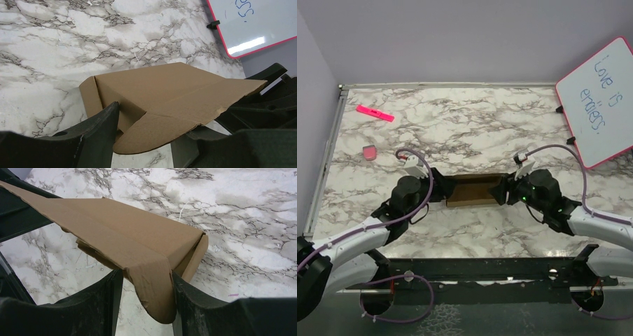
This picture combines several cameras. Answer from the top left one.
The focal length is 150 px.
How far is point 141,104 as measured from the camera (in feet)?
0.436

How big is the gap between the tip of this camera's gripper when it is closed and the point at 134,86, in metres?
0.024

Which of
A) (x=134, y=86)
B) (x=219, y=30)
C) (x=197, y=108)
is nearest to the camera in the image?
(x=197, y=108)

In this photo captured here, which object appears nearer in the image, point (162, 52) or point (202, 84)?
point (202, 84)

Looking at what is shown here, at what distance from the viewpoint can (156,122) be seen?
10.4 centimetres

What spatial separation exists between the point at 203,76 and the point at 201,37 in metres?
0.306

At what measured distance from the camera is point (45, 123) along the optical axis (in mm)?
179

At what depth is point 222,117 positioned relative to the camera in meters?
0.220

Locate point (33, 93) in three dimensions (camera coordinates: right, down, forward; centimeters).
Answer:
(-13.8, 1.0, 17.9)

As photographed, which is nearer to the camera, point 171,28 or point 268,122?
point 268,122

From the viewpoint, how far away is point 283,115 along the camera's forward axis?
18.5 cm

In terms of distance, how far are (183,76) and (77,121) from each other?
156 mm

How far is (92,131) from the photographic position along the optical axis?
0.078 m

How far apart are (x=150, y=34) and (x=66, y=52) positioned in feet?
0.595

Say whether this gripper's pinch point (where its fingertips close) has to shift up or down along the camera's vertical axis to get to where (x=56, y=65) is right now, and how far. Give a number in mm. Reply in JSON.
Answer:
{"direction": "up", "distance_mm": 45}

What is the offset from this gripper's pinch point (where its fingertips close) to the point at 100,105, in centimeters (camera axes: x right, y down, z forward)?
(-4.9, 0.4, 2.5)

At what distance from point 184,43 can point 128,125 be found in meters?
0.330

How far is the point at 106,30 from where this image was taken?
0.263 meters

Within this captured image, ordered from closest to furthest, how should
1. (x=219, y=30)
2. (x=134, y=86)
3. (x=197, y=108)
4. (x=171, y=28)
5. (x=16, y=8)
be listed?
(x=197, y=108)
(x=134, y=86)
(x=16, y=8)
(x=171, y=28)
(x=219, y=30)

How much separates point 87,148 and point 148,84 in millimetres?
110

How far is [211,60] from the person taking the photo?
489mm

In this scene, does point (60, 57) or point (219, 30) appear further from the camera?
point (219, 30)

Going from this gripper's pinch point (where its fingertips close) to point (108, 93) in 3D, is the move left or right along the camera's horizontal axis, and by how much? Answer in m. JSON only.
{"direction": "left", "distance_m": 0.038}

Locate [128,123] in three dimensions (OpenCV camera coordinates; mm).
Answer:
(-21, 37, 145)

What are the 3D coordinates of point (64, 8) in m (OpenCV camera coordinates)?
(-0.128, -0.116, 0.226)

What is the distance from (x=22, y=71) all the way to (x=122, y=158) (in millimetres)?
175

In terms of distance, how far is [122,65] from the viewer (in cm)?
26.8
